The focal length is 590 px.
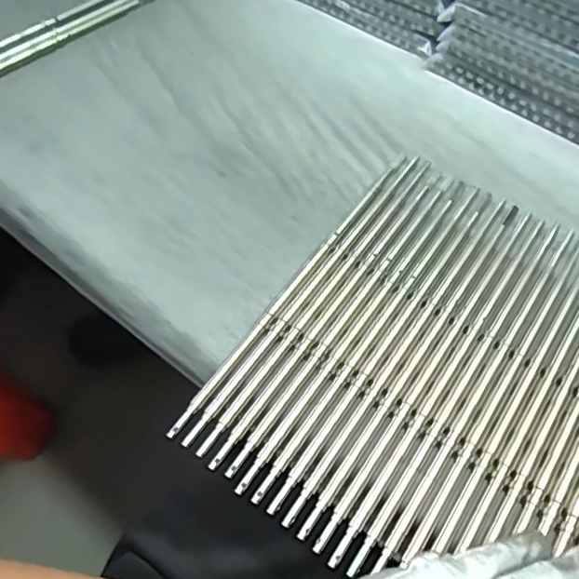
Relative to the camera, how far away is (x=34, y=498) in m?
1.10

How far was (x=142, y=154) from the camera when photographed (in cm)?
42.8

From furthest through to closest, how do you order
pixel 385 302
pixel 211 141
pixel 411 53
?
pixel 411 53 → pixel 211 141 → pixel 385 302

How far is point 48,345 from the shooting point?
3.559ft

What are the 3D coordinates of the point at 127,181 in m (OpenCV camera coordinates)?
(-0.115, -0.076, 0.417)

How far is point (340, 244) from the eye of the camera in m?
0.39

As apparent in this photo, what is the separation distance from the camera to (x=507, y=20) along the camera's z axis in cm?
42.2

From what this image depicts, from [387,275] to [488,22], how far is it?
0.21 m

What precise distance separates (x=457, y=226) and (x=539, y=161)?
0.10 m

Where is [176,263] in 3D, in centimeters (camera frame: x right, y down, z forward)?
(-7.4, -1.7, 38.7)

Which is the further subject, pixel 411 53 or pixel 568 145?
pixel 411 53

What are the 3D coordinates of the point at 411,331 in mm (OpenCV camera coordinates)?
(75, 26, 359)

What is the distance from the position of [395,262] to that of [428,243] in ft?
0.10

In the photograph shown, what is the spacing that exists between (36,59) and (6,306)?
0.61 meters

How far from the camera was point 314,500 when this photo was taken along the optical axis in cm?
30.8

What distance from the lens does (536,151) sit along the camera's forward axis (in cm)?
45.0

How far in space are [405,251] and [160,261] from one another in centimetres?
16.2

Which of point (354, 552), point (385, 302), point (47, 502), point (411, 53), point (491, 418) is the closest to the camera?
point (354, 552)

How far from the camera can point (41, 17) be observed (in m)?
0.52

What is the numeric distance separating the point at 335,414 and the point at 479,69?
0.31m

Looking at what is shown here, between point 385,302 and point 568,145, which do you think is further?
point 568,145

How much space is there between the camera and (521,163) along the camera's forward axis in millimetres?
441

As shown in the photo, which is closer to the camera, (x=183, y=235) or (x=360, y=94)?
(x=183, y=235)
